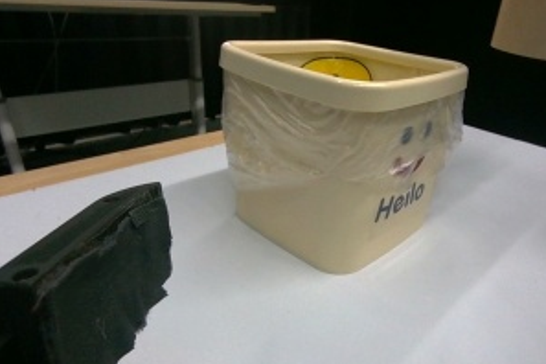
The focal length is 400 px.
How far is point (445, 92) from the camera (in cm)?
29.4
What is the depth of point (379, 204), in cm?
29.5
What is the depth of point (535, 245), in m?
0.367
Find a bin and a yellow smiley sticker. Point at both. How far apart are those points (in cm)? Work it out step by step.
Bin: pixel (342, 109), depth ≈ 24.6 cm
Yellow smiley sticker: pixel (339, 67), depth ≈ 40.2 cm
Difference in the image plane ≈ 7.3 cm
Depth difference = 40.2 - 24.6 = 15.6 cm
Total distance = sqrt(difference in the image plane^2 + depth difference^2) = sqrt(7.3^2 + 15.6^2) = 17.2 cm
